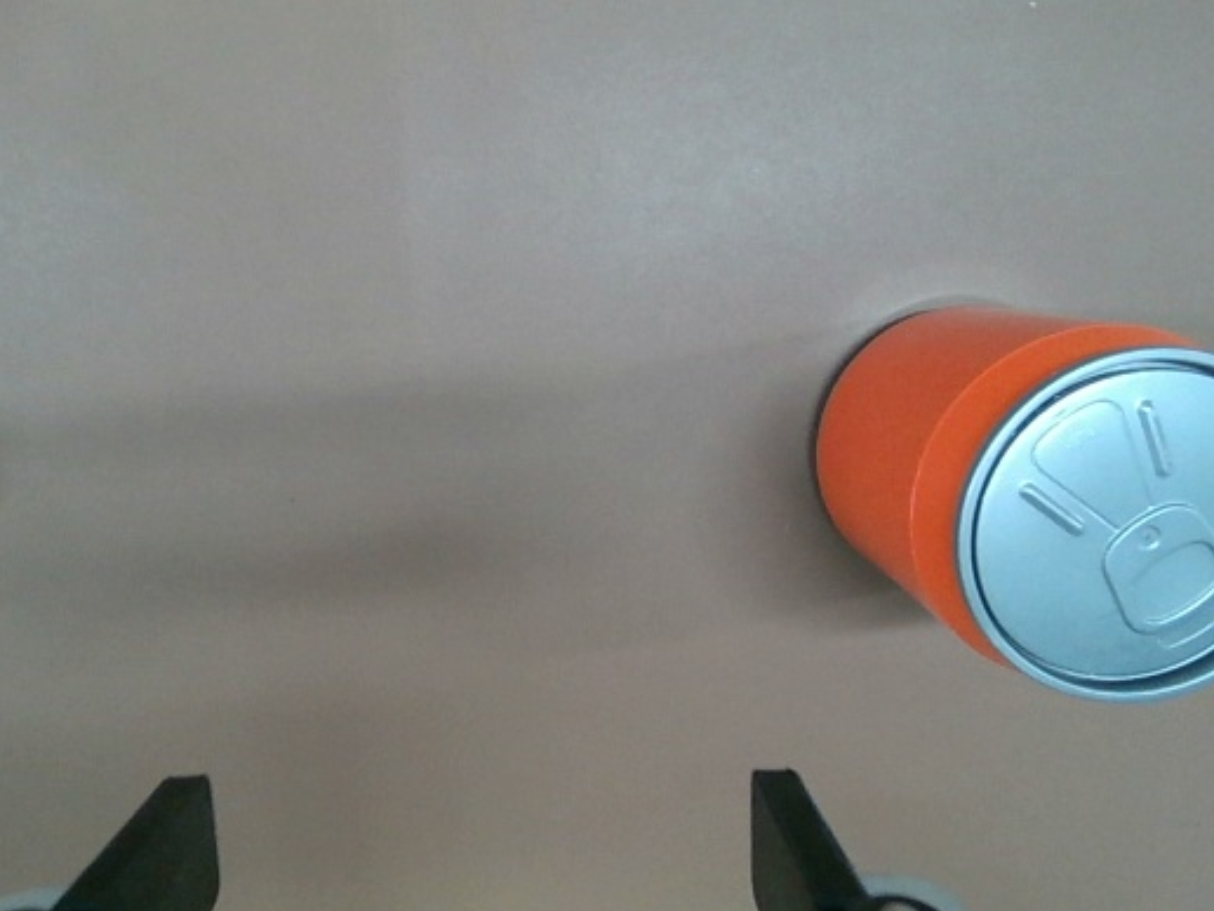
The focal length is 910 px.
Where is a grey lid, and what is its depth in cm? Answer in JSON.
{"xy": [1128, 507], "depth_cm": 40.7}
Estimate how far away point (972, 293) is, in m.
0.58
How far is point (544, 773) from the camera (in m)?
0.66
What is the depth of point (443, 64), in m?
0.56
